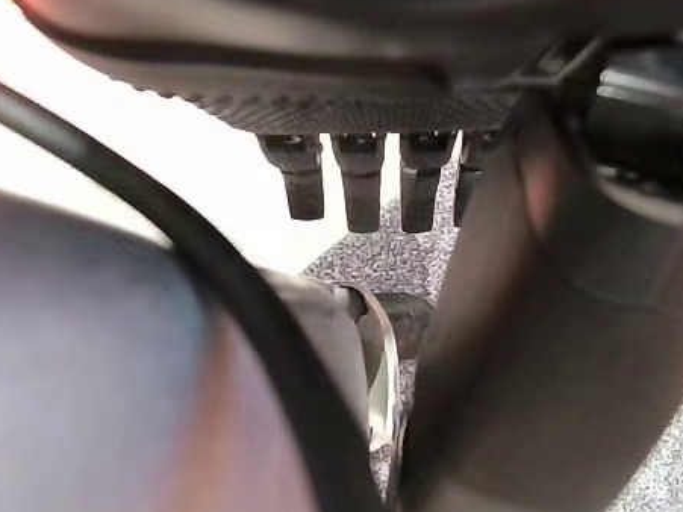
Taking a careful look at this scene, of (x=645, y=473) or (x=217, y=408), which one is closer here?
(x=217, y=408)

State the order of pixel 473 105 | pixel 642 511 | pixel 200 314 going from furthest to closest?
pixel 642 511
pixel 200 314
pixel 473 105

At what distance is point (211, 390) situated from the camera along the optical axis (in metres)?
0.090

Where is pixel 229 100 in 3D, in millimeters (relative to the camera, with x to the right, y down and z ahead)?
(-19, -26, 78)

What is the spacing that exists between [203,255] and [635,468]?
91 mm

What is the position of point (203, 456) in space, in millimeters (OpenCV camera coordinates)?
(-24, 35, 83)

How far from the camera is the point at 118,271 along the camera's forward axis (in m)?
0.092

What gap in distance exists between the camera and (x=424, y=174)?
5.50 inches

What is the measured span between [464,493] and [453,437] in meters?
0.012

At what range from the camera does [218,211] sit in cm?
52.4

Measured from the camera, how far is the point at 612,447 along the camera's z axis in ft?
0.221

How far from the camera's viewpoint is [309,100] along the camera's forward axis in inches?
2.93

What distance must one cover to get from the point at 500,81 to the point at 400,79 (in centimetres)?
1.4

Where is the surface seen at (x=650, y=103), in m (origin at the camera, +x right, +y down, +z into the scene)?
(0.037, -0.018, 0.052)

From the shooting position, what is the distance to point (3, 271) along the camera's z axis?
8.1cm

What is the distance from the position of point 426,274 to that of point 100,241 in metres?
0.431

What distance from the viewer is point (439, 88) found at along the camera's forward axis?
64mm

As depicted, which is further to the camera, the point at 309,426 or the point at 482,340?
the point at 309,426

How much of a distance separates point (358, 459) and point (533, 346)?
5.6cm

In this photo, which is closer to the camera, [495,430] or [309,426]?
[495,430]

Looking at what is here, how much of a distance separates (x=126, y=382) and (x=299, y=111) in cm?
5.3

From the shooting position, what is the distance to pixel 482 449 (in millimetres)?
74

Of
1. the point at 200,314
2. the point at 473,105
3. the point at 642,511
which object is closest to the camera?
the point at 473,105
